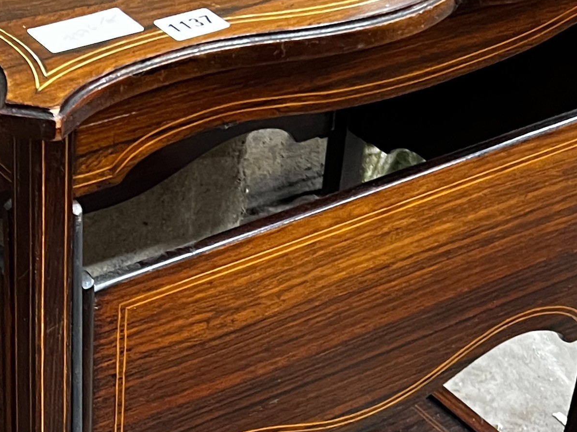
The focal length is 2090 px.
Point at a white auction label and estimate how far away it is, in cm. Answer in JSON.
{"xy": [85, 30], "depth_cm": 120.3}
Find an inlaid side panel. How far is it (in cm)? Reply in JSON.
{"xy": [354, 303], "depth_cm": 139.9}
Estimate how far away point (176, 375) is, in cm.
132.6
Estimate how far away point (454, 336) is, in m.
1.49
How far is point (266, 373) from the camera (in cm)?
137.8
